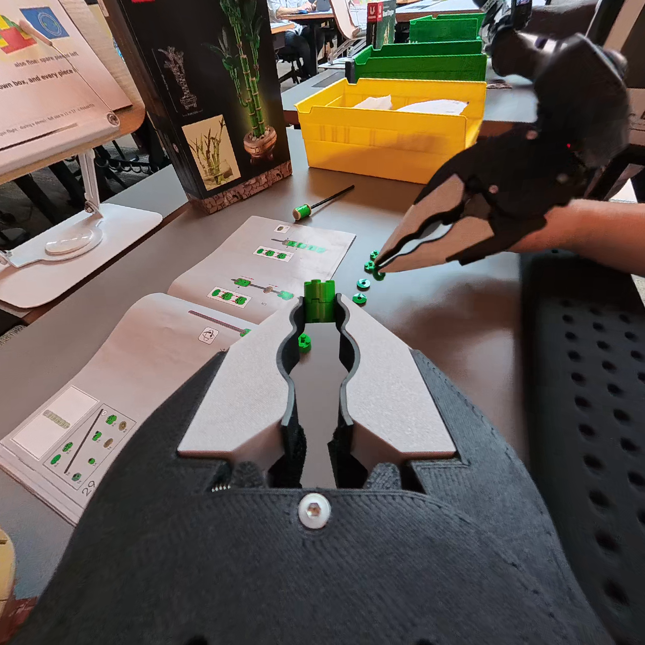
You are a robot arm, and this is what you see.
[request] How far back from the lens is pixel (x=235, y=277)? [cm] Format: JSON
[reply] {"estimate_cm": 33.8}
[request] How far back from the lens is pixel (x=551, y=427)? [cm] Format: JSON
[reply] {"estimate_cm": 19.1}
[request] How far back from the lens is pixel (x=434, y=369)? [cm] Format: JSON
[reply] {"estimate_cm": 8.7}
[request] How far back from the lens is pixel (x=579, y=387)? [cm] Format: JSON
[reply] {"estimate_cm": 20.4}
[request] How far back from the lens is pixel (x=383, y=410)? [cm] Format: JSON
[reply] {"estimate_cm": 7.3}
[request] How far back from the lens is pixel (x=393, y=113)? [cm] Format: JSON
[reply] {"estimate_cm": 40.6}
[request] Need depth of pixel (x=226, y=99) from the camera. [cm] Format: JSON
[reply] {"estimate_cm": 38.0}
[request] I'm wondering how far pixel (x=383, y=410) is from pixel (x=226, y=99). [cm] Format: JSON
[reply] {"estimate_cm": 48.0}
